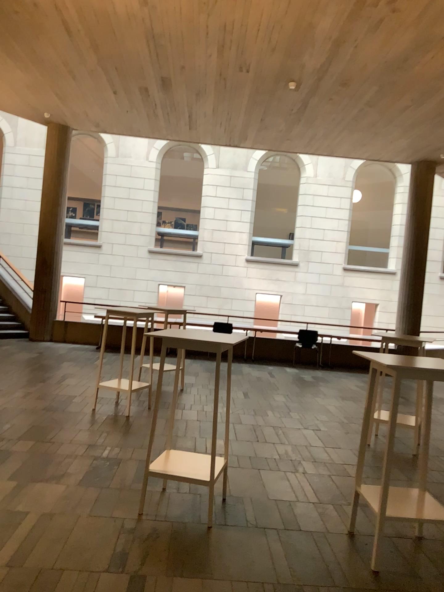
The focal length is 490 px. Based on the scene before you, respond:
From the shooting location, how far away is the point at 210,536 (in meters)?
2.96

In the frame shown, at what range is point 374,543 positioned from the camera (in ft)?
8.84

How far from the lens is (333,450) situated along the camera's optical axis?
473 centimetres

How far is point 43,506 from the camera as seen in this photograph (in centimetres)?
315

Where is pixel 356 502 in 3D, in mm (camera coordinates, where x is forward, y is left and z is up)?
(3291, -891, -1389)

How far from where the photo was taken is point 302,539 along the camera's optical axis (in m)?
3.03

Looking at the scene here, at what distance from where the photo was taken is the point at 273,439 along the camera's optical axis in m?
4.93

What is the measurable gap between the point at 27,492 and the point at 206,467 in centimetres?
122

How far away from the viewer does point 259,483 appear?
3.84 metres

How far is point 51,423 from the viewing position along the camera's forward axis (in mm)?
4781

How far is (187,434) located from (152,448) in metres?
0.53

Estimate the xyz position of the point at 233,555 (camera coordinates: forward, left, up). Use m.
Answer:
(2.79, -0.06, -1.48)

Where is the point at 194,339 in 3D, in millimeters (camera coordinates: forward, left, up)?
(3268, 191, -304)

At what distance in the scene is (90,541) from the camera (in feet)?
9.13
